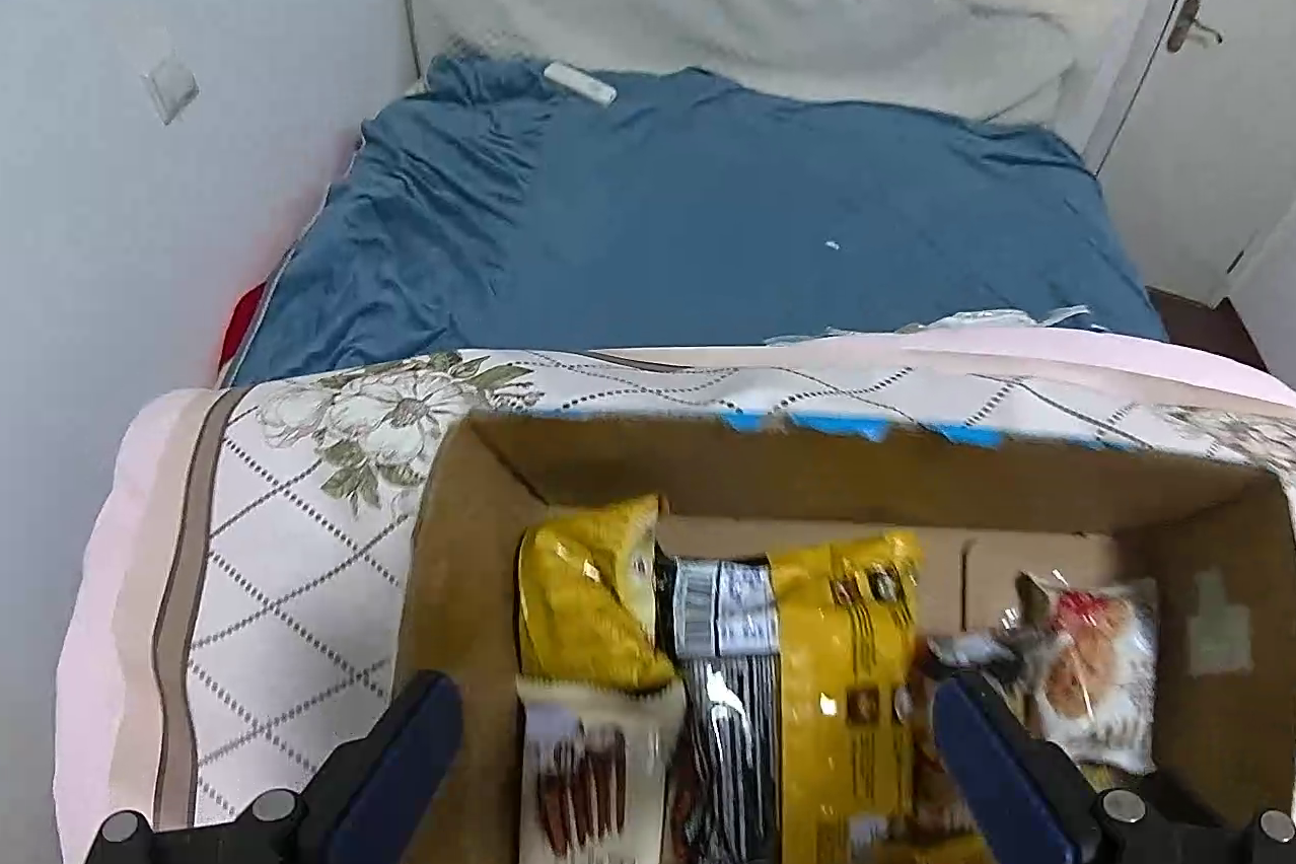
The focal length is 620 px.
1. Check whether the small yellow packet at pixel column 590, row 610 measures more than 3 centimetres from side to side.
Yes.
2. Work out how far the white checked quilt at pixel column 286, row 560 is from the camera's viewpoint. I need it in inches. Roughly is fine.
Roughly 11 inches.
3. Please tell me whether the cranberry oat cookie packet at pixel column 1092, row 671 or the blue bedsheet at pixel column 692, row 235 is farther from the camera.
The blue bedsheet.
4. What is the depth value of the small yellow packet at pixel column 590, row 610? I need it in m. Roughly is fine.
Roughly 0.22 metres.
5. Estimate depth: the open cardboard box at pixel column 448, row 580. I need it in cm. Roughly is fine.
Roughly 19 centimetres.
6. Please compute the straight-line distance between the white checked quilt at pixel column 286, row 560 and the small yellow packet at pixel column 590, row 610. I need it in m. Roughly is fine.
Roughly 0.19 metres.
